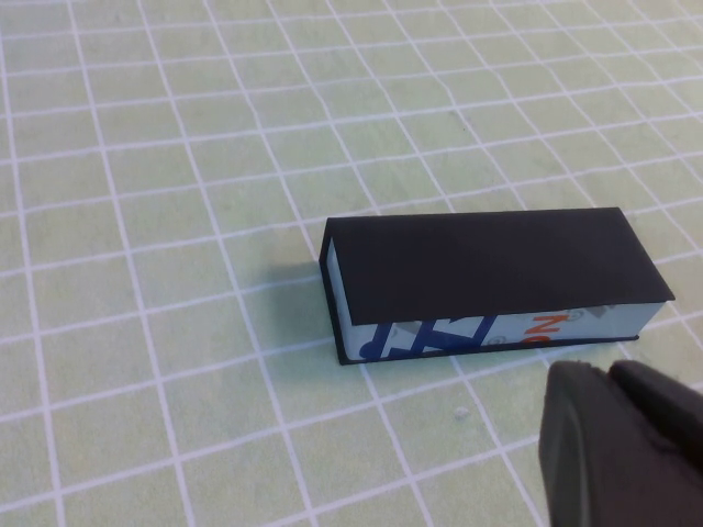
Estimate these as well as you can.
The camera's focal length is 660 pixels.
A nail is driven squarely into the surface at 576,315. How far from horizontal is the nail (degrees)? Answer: 3°
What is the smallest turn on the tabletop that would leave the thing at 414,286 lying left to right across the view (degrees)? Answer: 10°
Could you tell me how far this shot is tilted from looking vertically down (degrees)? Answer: 40°
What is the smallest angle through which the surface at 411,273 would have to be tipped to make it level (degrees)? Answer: 2°
